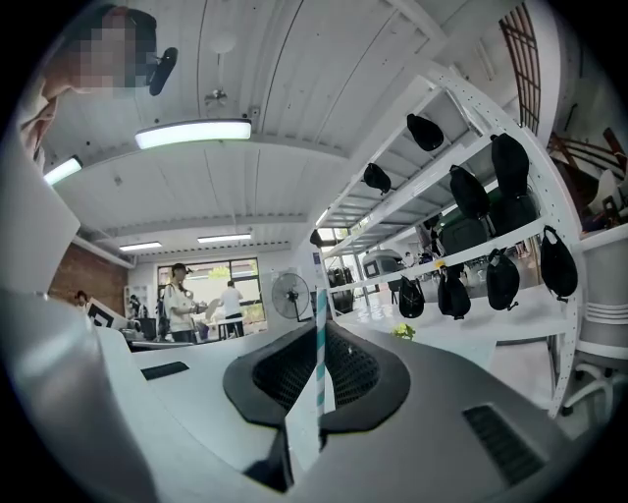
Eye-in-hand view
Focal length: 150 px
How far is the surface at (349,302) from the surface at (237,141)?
2.71 m
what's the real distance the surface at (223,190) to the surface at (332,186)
1.88 m
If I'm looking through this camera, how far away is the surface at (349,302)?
2.36 m
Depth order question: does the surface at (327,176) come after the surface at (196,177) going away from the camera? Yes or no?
Yes
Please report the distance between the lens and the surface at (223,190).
2.15 m
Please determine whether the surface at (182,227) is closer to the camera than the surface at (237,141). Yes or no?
No
